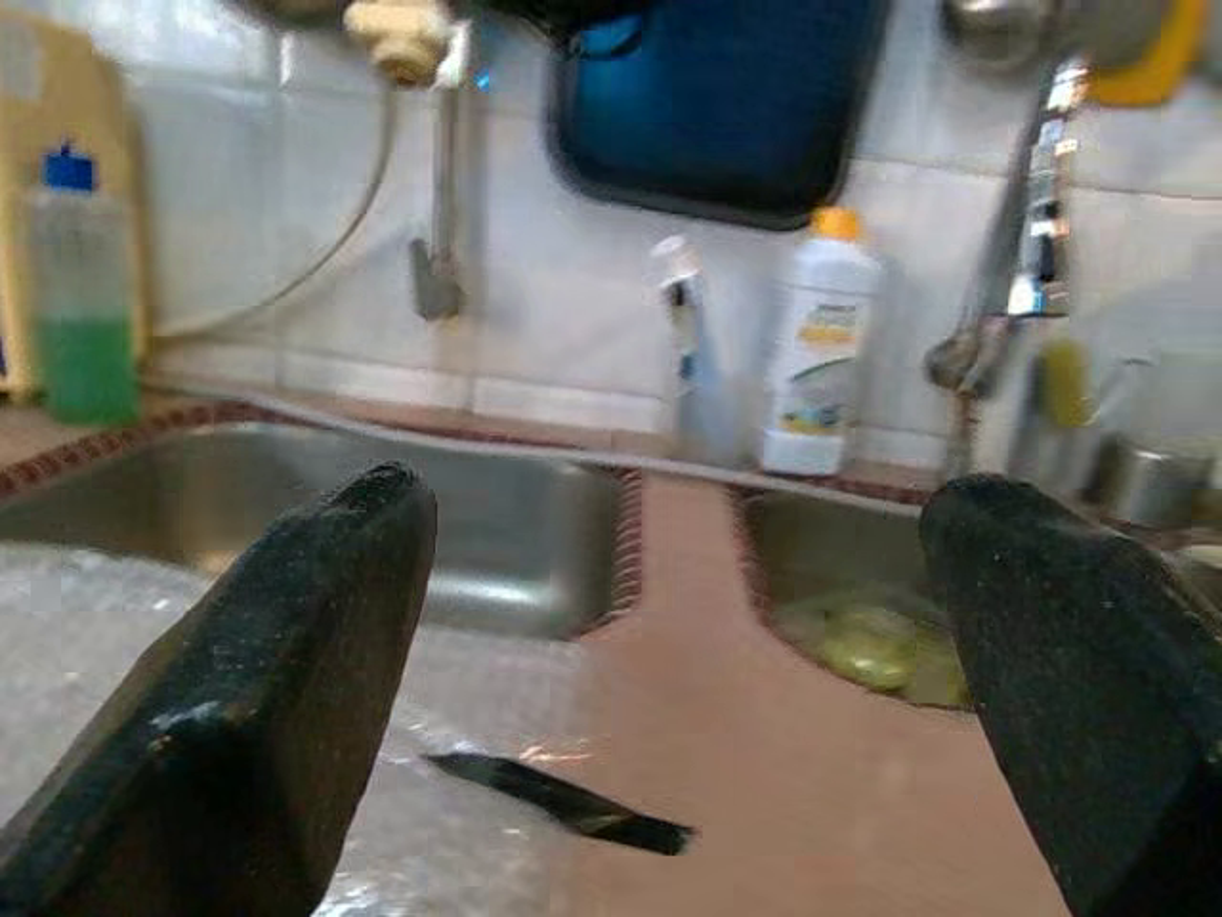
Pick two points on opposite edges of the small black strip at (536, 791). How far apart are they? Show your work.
Actual span ≈ 9.1 cm
Endpoints: (437, 752), (683, 850)
Span in the image = √((683 - 437)² + (850 - 752)²) = 265 px
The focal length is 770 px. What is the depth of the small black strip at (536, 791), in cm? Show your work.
Distance from the camera = focal length · actual span / span in the image = 770 · 9.1 / 265 = 26.4 cm
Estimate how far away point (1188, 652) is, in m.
0.061
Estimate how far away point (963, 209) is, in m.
0.668
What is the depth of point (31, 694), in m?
0.266
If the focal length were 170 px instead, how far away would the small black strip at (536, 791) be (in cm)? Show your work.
Distance from the camera = focal length · actual span / span in the image = 170 · 9.1 / 265 = 5.8 cm
